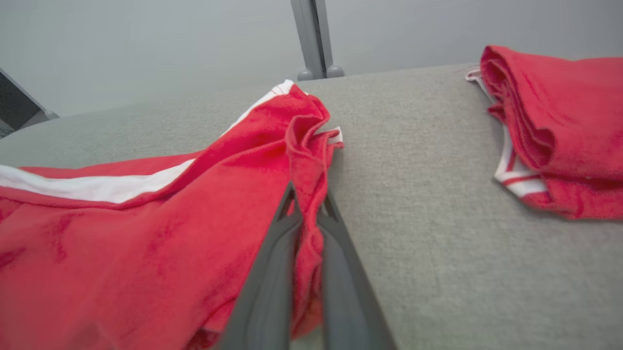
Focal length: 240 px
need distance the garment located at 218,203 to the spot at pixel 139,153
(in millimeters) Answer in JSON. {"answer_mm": 156}
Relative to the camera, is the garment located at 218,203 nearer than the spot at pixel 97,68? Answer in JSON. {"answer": true}
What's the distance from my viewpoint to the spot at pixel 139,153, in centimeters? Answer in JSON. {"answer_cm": 23.1}
